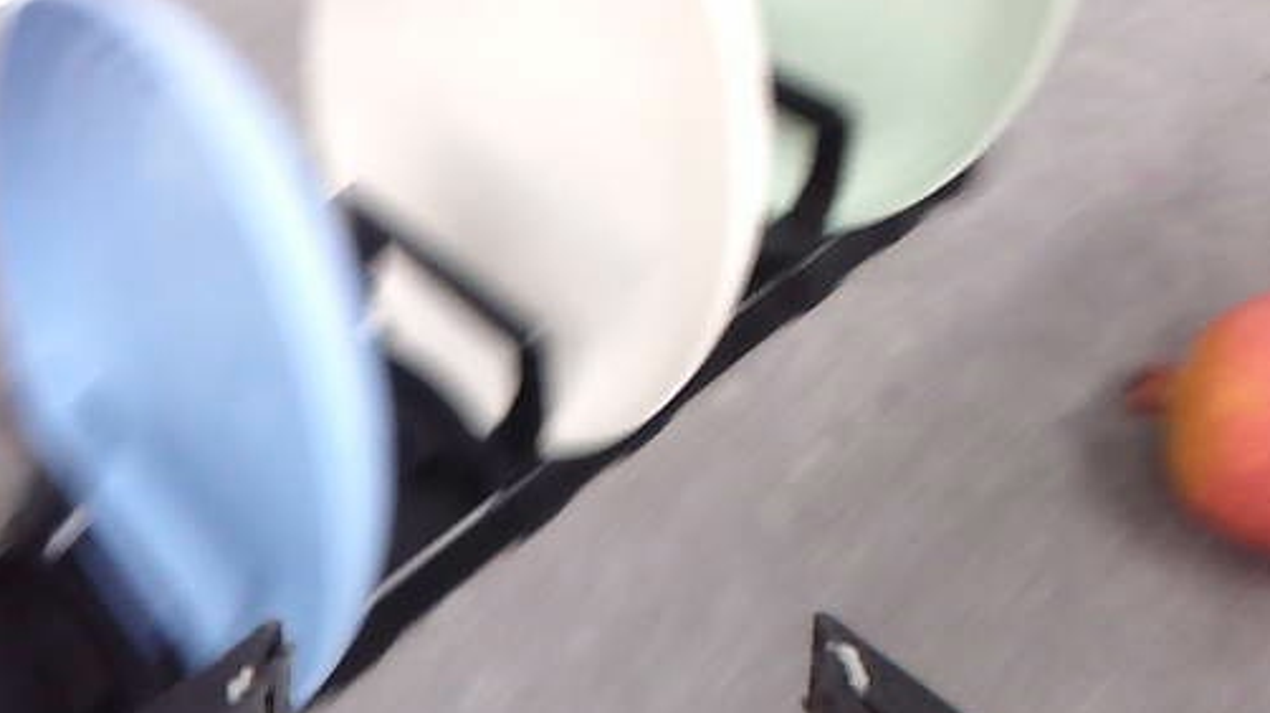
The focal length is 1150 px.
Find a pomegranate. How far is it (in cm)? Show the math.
Location: (1240, 405)
Edge pixels: (1228, 312), (1228, 534)
Span in pixels = 534 − 312 = 222 px
Actual span ≈ 6.7 cm
Depth = focal length × actual span / span in pixels = 1150 × 6.7 / 222 = 34.7 cm
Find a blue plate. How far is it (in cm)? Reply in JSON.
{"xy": [196, 367], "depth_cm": 35.8}
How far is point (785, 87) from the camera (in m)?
0.416
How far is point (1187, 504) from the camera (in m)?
0.376
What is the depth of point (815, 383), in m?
0.428
